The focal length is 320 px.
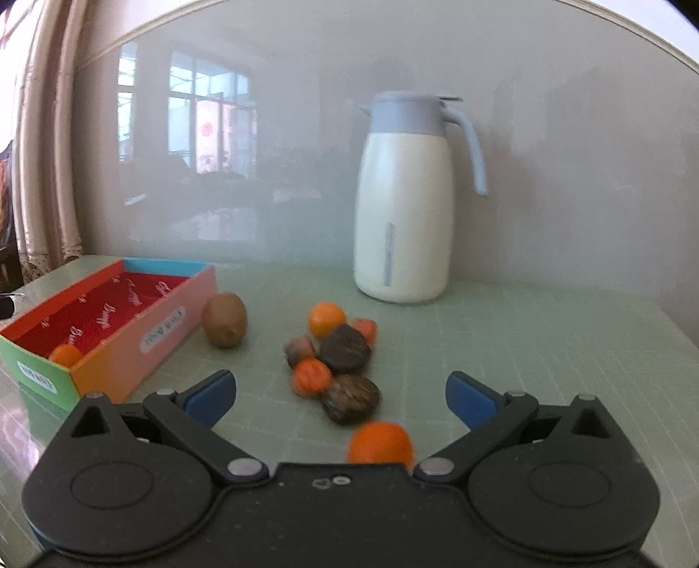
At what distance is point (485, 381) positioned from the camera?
265 millimetres

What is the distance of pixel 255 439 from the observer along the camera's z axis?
0.20 metres

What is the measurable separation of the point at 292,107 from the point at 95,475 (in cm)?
53.9

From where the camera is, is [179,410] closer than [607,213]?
Yes

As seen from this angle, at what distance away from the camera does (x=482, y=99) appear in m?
0.39

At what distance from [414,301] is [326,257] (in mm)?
194

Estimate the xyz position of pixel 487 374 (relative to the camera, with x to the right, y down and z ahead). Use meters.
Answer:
(0.133, 0.068, 0.275)

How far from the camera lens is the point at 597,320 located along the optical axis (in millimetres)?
359

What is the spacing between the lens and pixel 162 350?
0.27 metres

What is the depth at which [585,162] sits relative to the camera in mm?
383

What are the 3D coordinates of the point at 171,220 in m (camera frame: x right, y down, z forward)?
(-0.345, -0.161, 0.577)

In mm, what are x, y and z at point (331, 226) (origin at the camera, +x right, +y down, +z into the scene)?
(-20, -120, 519)

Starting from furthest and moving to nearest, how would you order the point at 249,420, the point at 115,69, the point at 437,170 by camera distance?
the point at 115,69 → the point at 437,170 → the point at 249,420

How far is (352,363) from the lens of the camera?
0.868ft

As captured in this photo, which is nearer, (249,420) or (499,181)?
(249,420)

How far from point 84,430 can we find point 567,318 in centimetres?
48.2

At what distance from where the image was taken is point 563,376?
0.26 metres

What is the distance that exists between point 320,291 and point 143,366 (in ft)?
0.84

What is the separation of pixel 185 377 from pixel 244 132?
0.42m

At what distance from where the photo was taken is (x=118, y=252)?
638mm

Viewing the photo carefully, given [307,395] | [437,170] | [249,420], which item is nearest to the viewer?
[249,420]

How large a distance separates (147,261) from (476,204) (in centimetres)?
48.6

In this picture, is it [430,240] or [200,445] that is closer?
[200,445]
